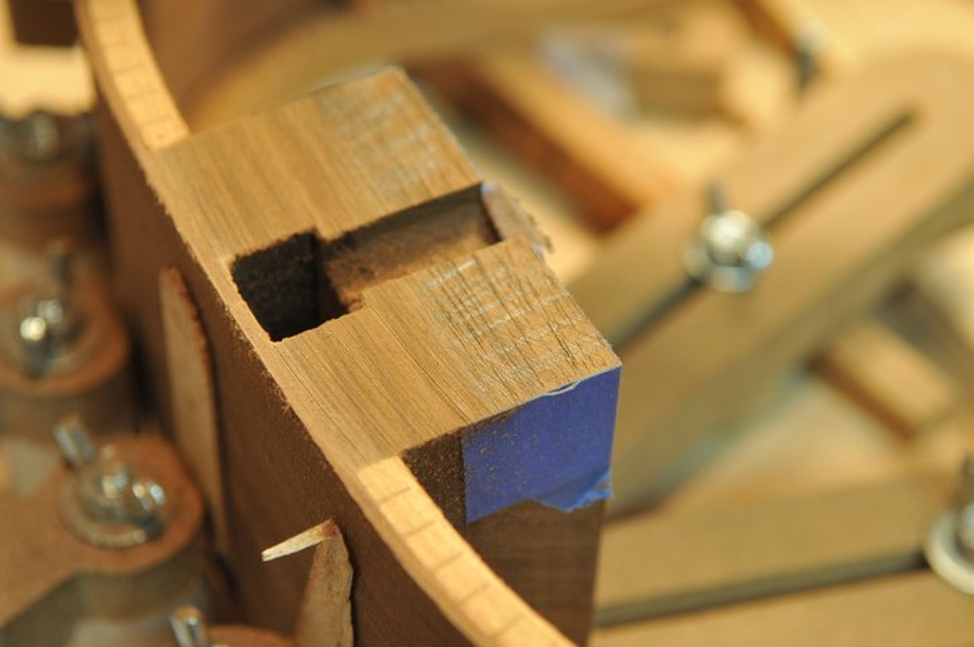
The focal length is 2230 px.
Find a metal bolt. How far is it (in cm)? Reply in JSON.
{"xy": [49, 315], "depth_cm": 47.3}
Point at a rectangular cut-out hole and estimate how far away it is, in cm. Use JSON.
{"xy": [354, 262], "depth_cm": 41.5}
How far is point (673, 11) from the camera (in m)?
0.69
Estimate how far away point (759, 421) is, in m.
0.59
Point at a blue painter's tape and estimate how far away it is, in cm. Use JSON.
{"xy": [545, 451], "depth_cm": 39.9}
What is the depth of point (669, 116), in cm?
67.2
